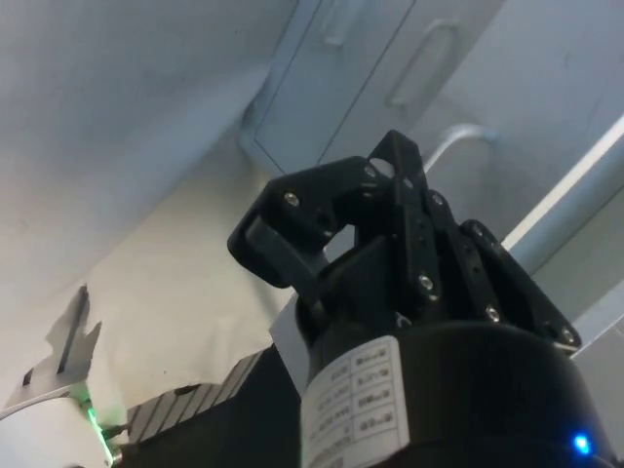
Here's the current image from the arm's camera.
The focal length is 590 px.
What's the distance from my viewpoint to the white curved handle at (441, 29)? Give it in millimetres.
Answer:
412
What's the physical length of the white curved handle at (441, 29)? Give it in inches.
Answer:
2.7
